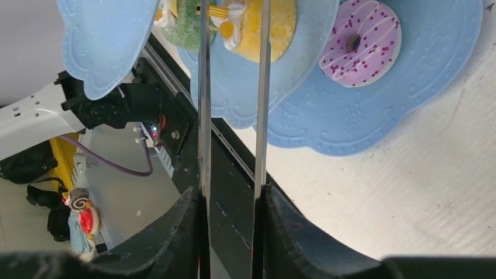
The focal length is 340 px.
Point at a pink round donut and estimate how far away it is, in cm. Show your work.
Pixel: (359, 54)
Edges: (347, 86), (378, 3)
Size in pixels = √((378 − 347)² + (86 − 3)²) = 89 px
Actual size ≈ 6.4 cm
Depth = focal length × actual size ÷ size in pixels = 340 × 6.4 ÷ 89 = 24.4 cm
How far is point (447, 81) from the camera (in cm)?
22.5
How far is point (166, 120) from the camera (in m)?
0.54
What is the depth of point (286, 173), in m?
0.37
